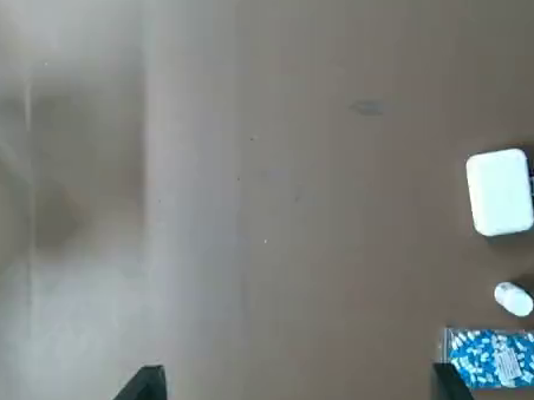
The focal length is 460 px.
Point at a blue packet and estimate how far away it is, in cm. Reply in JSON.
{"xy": [489, 359], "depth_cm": 63.7}
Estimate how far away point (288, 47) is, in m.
0.62
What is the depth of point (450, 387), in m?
0.12
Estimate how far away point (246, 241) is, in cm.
63.6
